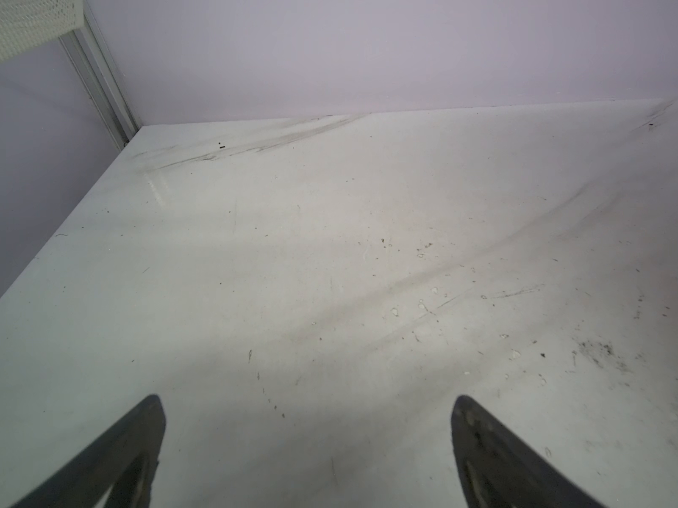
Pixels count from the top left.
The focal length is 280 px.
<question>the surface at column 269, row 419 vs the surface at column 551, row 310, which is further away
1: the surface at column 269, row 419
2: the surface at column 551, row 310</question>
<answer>2</answer>
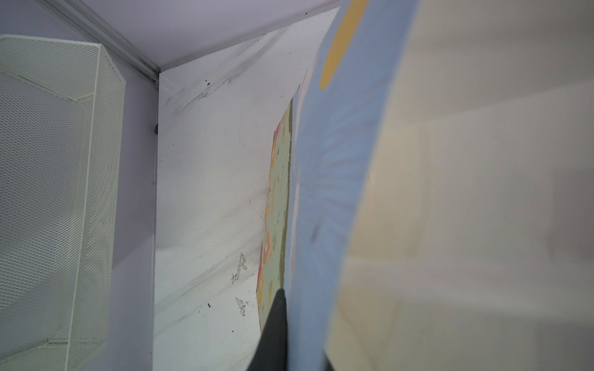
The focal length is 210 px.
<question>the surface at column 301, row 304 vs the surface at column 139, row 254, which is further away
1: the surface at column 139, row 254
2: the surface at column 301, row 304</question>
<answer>1</answer>
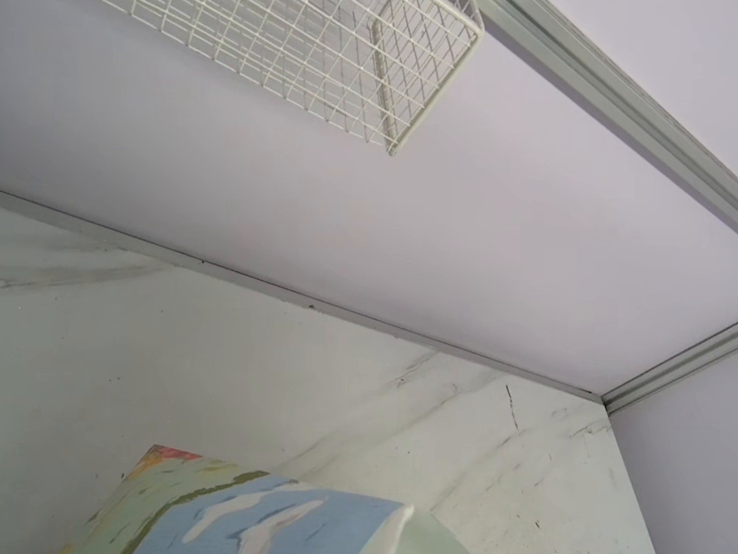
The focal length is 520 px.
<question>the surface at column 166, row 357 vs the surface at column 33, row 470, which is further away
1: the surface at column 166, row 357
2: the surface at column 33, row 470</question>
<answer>1</answer>
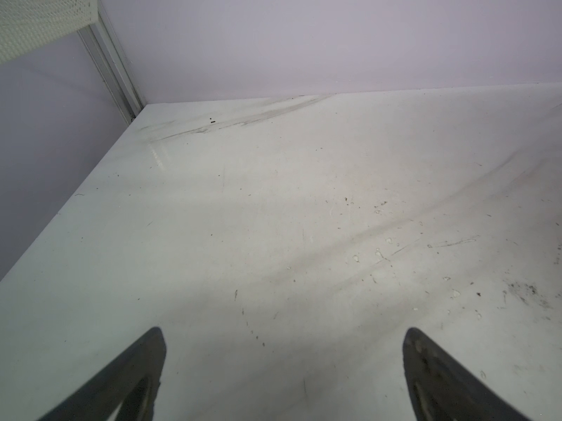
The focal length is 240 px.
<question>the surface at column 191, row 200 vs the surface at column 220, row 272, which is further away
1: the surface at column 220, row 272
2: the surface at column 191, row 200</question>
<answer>2</answer>
